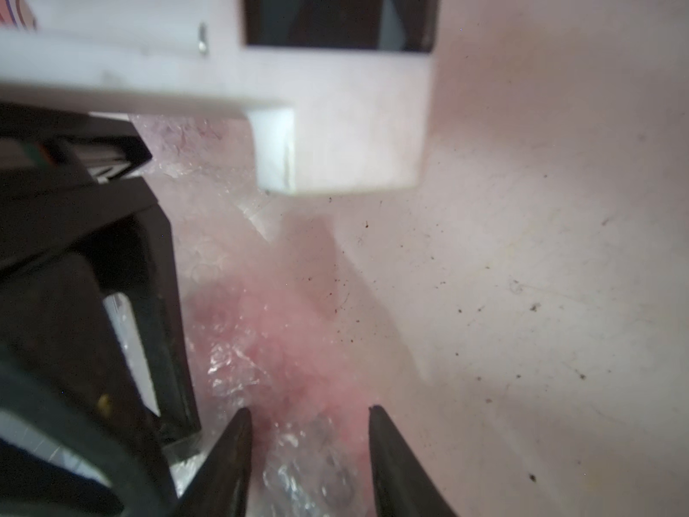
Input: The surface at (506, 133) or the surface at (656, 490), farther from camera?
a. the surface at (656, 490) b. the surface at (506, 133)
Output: b. the surface at (506, 133)
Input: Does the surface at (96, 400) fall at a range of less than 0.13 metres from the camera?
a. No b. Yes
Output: b. Yes
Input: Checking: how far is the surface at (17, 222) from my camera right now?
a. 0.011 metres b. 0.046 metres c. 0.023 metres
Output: b. 0.046 metres
